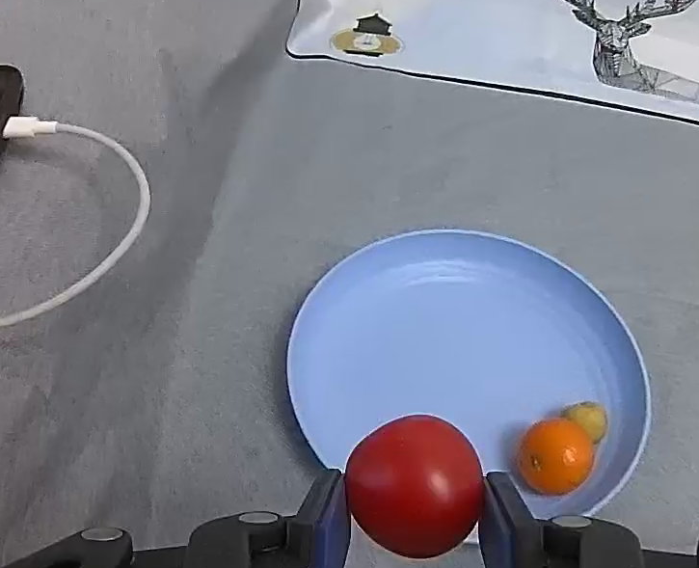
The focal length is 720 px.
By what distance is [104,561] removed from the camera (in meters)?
0.09

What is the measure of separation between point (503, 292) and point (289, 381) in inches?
5.81

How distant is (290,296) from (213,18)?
17.7cm

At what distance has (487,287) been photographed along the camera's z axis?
1.404ft

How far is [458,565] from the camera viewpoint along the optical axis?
1.058ft

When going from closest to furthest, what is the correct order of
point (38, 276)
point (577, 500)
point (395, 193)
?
point (38, 276), point (577, 500), point (395, 193)

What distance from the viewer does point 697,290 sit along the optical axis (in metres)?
0.45

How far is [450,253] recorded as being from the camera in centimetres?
43.2

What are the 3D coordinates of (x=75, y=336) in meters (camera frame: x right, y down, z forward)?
(-0.117, 0.021, 0.290)

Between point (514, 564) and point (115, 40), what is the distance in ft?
1.09

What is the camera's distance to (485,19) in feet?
2.12

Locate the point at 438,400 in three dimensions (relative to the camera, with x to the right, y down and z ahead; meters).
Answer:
(0.047, 0.063, 0.381)

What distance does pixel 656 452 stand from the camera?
0.37 metres

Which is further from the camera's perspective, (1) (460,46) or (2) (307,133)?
(1) (460,46)

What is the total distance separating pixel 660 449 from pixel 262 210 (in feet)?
0.95

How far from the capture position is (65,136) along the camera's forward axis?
295mm

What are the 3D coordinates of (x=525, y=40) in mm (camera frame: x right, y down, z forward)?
(160, -228, 630)

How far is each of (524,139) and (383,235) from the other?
0.16 m

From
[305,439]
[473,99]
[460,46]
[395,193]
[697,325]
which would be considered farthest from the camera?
[460,46]

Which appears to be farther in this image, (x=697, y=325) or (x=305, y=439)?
(x=697, y=325)

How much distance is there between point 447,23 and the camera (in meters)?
0.64

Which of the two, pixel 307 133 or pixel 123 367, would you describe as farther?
pixel 307 133

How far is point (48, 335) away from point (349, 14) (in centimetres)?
47.8
